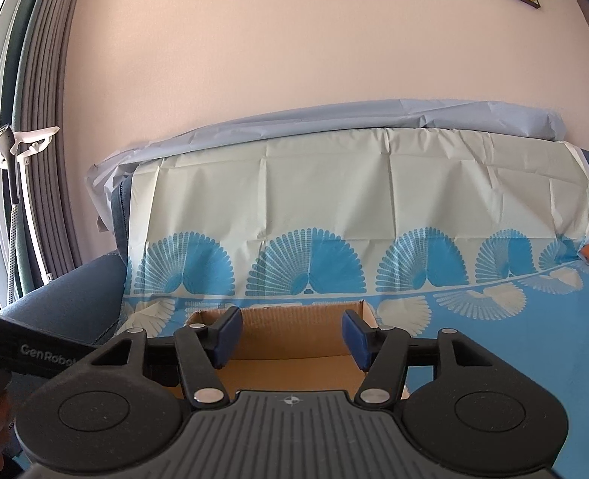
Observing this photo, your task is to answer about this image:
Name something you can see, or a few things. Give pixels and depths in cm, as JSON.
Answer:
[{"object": "box", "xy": [295, 327], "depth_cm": 43.4}]

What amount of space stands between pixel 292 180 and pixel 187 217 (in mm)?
280

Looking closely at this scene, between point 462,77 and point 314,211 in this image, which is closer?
point 314,211

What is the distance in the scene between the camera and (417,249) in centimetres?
65.4

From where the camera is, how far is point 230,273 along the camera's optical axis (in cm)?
63.7

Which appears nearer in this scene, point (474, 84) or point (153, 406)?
point (153, 406)

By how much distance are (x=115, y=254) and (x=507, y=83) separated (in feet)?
4.984

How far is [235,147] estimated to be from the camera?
2.335 ft

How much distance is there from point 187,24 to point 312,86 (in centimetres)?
53.8

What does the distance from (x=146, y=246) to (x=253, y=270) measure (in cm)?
28.6

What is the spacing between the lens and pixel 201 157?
2.342 feet

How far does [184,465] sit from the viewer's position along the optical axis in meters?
0.034

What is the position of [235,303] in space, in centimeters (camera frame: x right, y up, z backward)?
(-13.5, -14.5, -62.0)

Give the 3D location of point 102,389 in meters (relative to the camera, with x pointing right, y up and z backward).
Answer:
(-0.047, -0.036, -0.049)

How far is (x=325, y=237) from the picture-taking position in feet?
2.152

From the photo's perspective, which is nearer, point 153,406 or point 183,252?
point 153,406

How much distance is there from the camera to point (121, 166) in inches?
28.43

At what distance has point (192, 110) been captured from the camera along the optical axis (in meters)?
0.824
